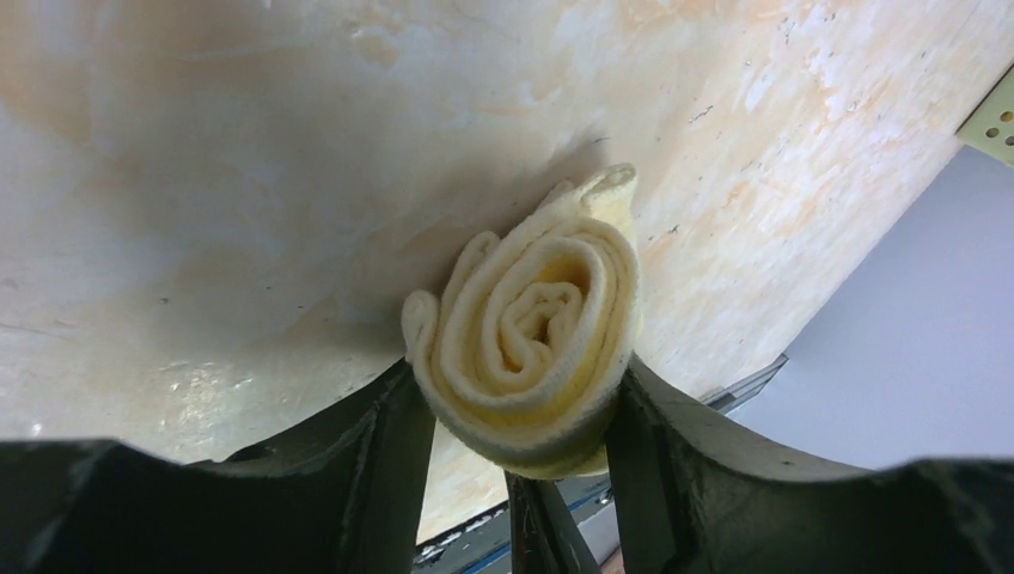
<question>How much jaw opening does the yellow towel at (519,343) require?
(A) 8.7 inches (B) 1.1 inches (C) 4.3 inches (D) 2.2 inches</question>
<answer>D</answer>
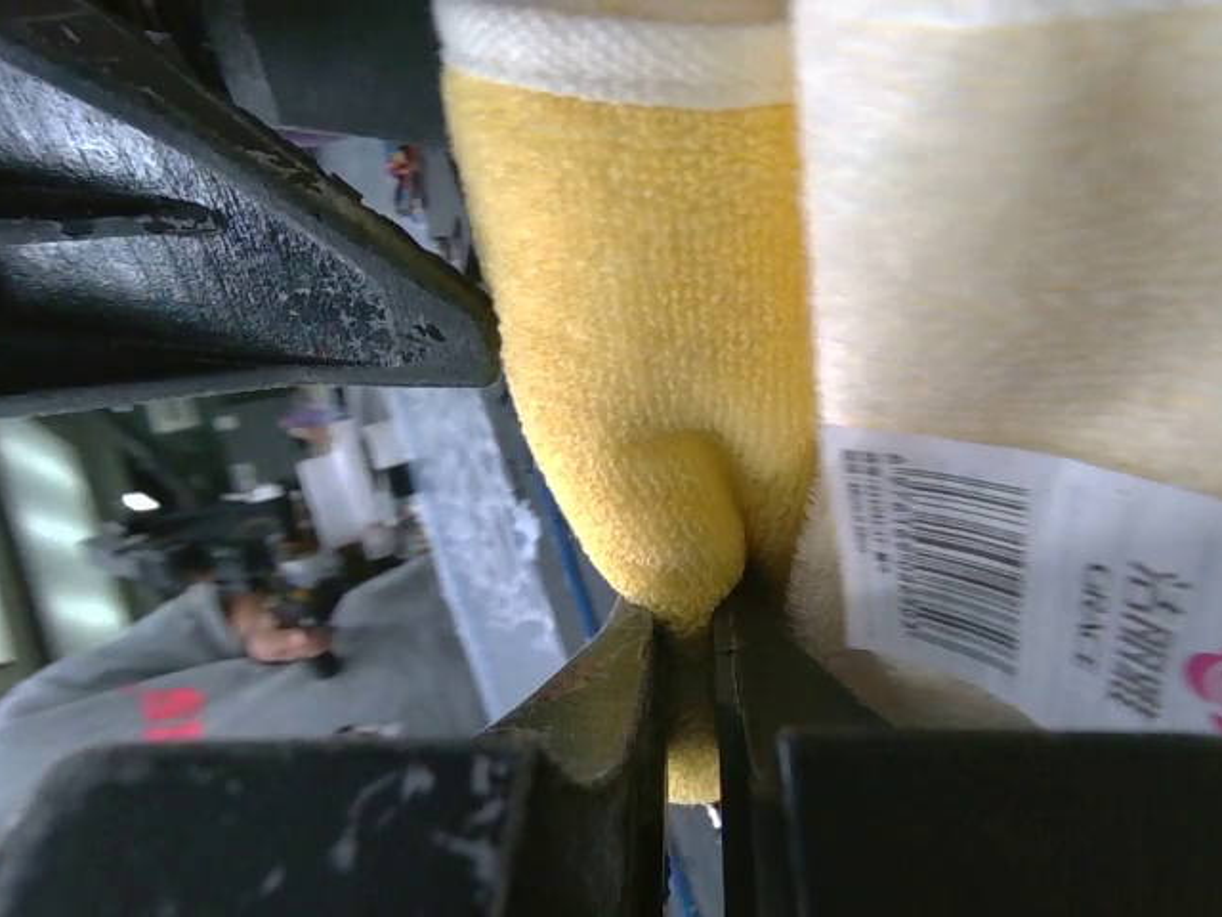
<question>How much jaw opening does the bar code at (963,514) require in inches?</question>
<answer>0.6 inches.</answer>
